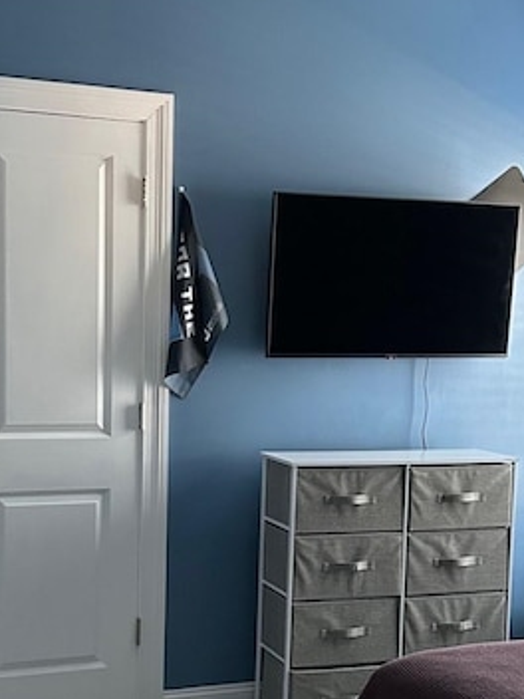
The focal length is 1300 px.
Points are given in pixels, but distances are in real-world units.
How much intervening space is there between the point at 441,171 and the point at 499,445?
3.43ft

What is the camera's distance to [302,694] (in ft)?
13.8

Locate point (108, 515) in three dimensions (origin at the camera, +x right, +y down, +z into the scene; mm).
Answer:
(-514, 556, 4304)

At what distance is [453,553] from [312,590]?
53 cm

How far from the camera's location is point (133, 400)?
4.32 metres

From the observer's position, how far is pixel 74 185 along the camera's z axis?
4.21m

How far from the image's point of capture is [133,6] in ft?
14.1

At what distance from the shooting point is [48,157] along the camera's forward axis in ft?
13.7

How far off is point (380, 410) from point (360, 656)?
2.99 ft

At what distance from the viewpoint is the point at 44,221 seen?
13.7 ft

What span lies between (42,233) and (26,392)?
1.67 feet

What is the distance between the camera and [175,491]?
14.5 feet

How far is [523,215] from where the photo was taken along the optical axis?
4879 millimetres

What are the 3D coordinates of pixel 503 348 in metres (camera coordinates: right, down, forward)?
(0.87, 0.00, 4.68)

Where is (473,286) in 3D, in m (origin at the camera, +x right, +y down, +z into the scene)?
(0.75, -0.22, 4.61)

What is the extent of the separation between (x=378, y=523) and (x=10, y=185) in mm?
1608

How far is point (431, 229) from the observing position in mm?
4518

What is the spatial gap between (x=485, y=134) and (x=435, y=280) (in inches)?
25.5
